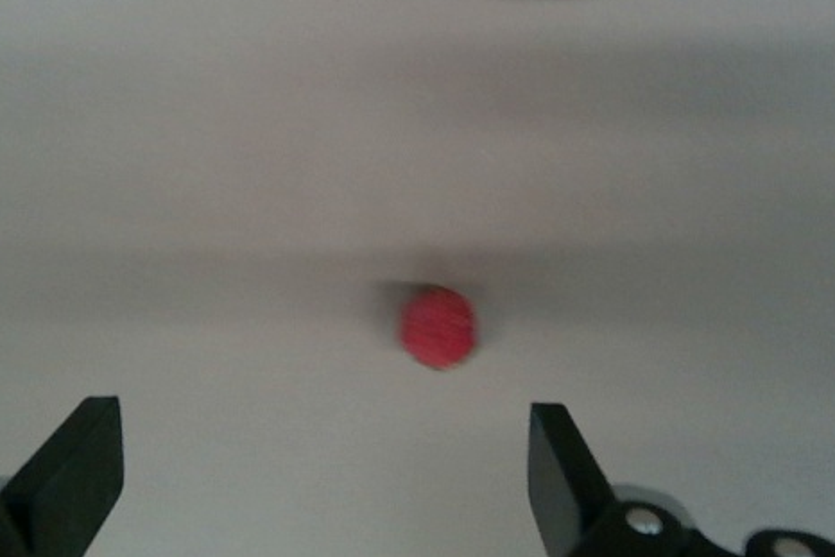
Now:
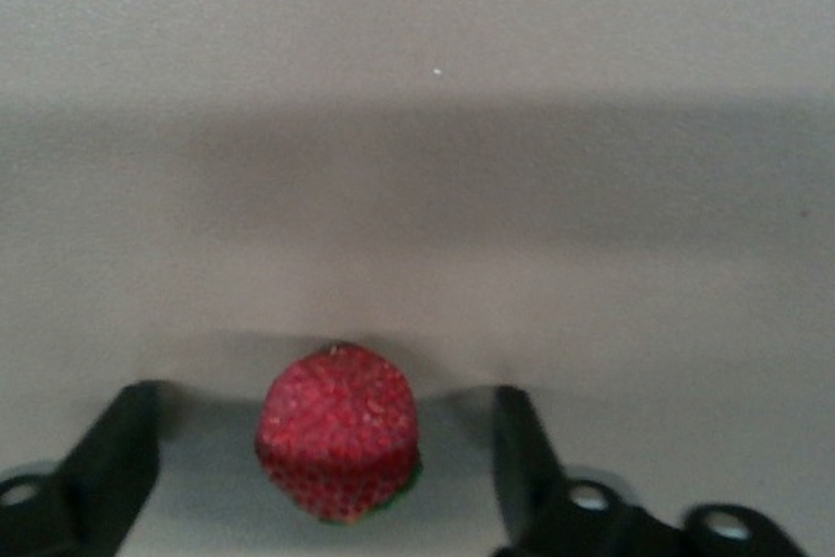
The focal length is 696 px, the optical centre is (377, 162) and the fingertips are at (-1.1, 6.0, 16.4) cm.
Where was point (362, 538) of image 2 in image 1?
[450, 379]
